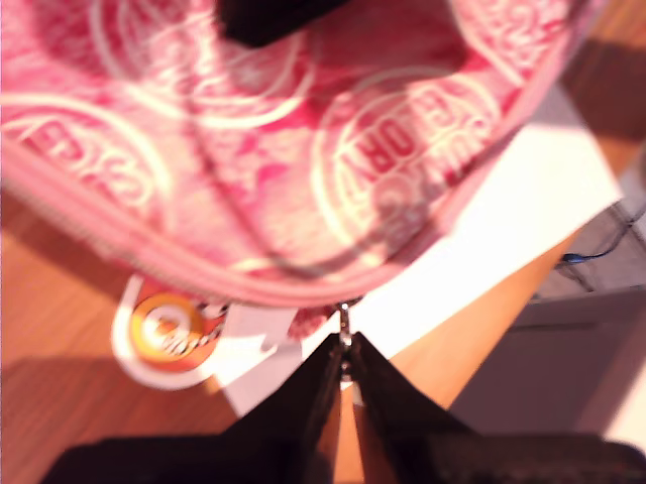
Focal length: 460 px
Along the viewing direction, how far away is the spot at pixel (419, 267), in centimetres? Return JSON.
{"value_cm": 20.5}
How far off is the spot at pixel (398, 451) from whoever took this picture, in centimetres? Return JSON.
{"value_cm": 7.3}
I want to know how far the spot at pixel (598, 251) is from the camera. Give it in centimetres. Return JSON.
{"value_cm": 115.9}
